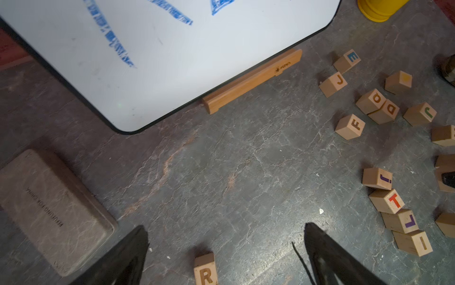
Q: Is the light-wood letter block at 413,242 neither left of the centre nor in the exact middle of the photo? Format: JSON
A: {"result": "yes"}
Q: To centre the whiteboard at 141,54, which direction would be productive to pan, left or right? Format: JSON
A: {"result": "left"}
